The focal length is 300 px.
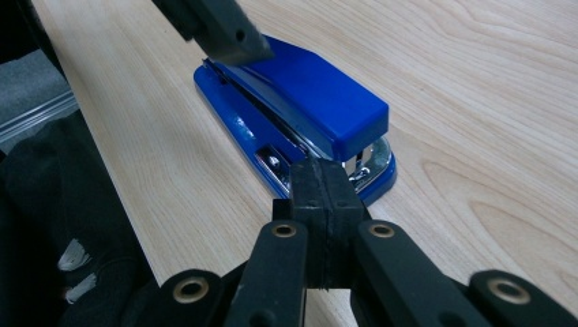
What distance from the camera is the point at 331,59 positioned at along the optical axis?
0.20m

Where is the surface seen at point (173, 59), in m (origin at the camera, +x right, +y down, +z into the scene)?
(-0.083, -0.075, 0.214)

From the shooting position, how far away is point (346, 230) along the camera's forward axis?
0.212 feet

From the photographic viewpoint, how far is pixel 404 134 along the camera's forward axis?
0.16 meters

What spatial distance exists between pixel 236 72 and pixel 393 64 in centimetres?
10.4

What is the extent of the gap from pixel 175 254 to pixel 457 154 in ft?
0.47

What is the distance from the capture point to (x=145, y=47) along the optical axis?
0.23 metres

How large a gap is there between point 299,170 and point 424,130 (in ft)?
0.34

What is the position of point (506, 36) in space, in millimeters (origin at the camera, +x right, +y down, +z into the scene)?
(140, -82, 189)

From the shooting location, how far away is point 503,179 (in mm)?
137

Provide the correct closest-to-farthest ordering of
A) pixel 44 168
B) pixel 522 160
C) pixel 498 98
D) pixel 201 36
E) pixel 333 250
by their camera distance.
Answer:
pixel 333 250, pixel 201 36, pixel 522 160, pixel 498 98, pixel 44 168

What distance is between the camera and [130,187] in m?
0.16

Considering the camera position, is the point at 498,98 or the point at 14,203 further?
the point at 14,203

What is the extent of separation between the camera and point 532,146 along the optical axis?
145 mm

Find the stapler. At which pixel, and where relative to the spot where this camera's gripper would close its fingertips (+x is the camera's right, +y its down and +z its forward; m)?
[307, 96], offset (-0.002, -0.030, -0.008)

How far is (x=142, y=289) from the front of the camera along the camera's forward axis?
19.8 centimetres

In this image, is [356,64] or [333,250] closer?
[333,250]
